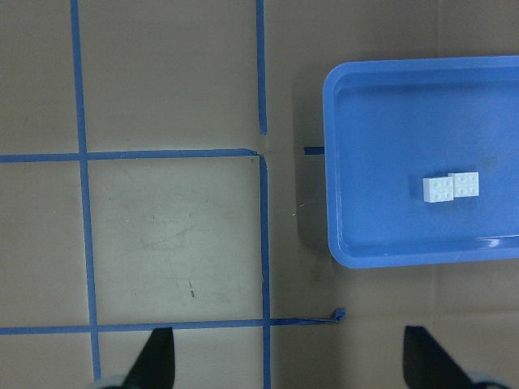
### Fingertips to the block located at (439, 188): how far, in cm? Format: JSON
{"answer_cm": 41.2}

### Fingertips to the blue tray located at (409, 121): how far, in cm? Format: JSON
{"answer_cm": 42.9}

